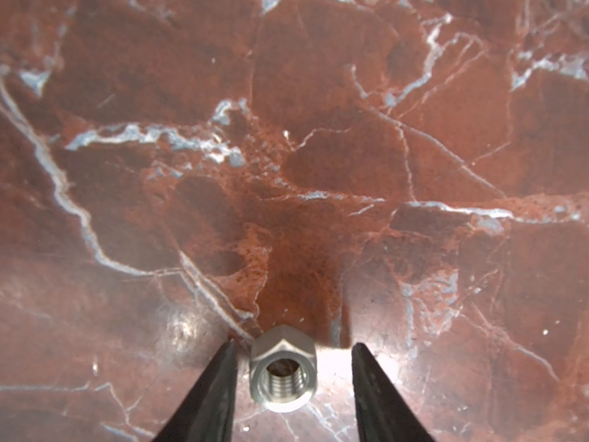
**Planning a pinch grasp on the silver nut: how wide is it?**
Looks like 0.023 meters.

